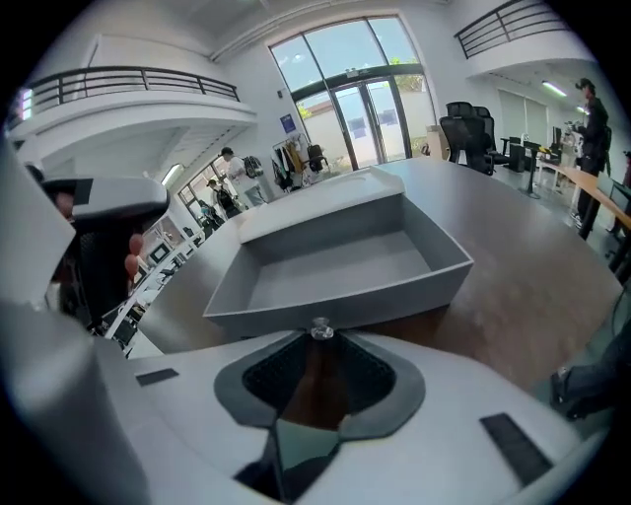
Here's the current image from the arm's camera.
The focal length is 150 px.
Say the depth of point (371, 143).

3.51 metres

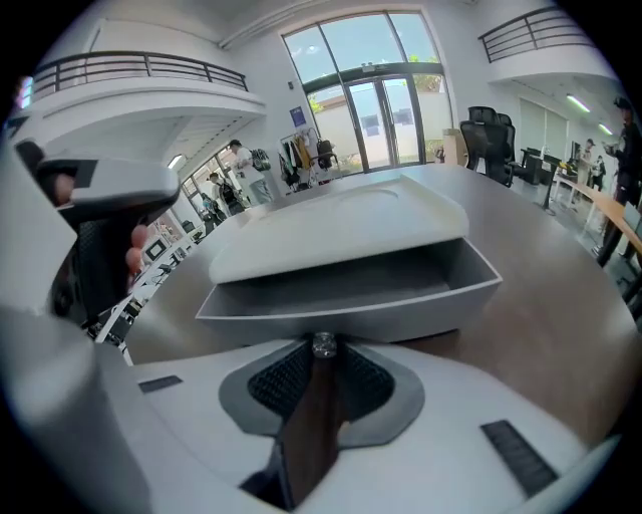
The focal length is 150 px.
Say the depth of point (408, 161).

3.51 metres

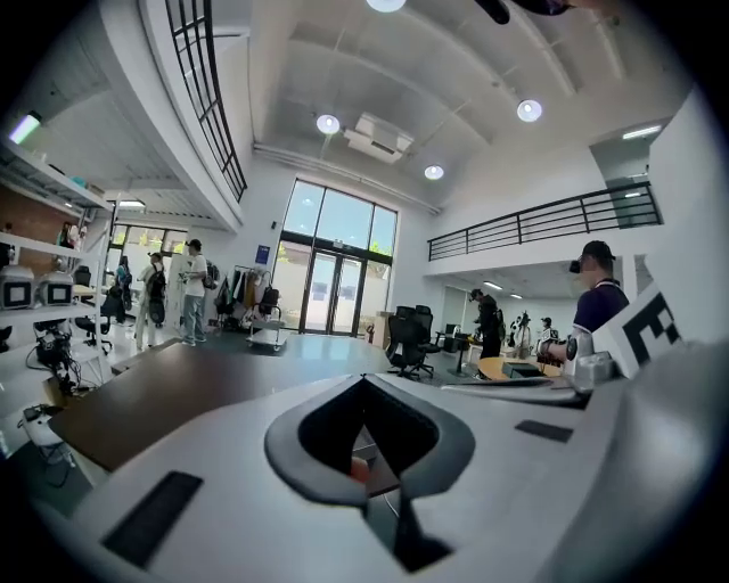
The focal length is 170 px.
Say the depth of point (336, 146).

4.44 metres

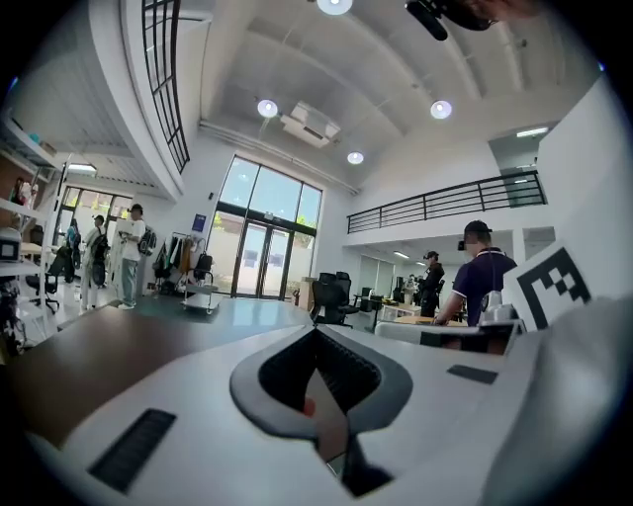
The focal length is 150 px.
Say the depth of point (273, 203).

5.08 metres

